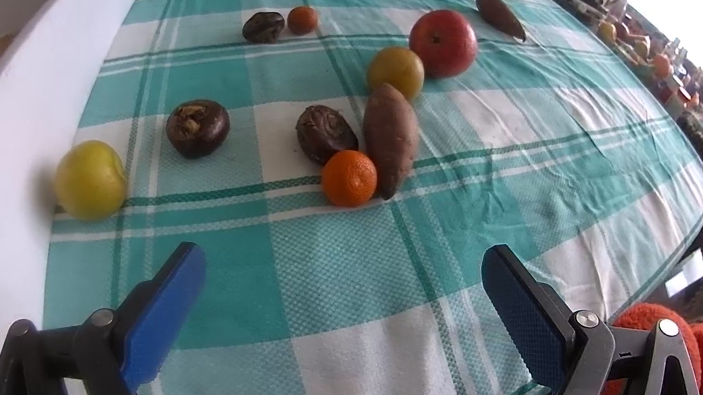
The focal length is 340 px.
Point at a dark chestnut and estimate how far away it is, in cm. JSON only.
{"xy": [198, 125], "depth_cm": 20.6}
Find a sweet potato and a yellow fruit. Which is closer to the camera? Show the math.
Sweet potato: at (390, 127), depth ≈ 21.8 cm
Yellow fruit: at (88, 179), depth ≈ 15.1 cm
Comparison: 15.1 < 21.8
Closer to the camera: yellow fruit
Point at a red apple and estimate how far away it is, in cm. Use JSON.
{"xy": [442, 35], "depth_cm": 28.5}
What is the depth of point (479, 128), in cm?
27.6
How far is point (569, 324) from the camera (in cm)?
6.2
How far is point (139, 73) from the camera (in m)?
0.268
